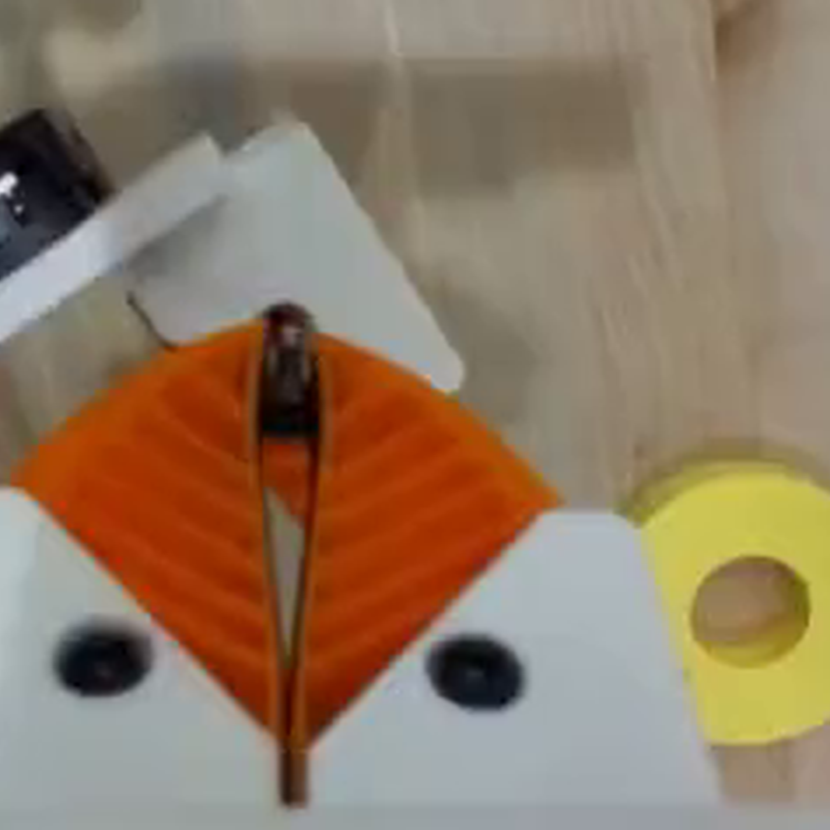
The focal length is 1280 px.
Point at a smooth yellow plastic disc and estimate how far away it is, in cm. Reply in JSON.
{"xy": [737, 509], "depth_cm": 38.9}
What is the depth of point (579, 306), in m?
0.394
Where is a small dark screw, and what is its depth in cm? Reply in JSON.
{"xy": [471, 663], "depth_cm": 13.6}
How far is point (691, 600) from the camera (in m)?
0.395
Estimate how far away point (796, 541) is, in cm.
39.1
